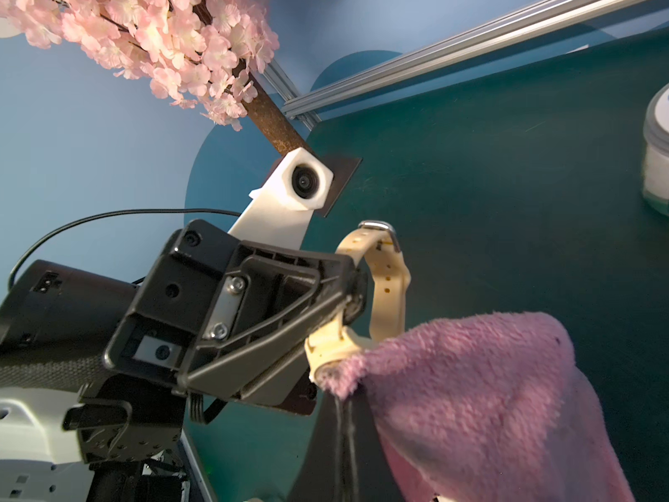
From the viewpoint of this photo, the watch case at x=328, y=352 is 10.4 cm away.
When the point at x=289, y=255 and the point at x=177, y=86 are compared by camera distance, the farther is the point at x=177, y=86.
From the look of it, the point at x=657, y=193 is 24.1 cm from the camera.
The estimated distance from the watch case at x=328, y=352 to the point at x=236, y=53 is 44.0 cm.
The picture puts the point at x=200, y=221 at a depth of 14.9 cm.
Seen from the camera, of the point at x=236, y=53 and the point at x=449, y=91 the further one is the point at x=449, y=91.
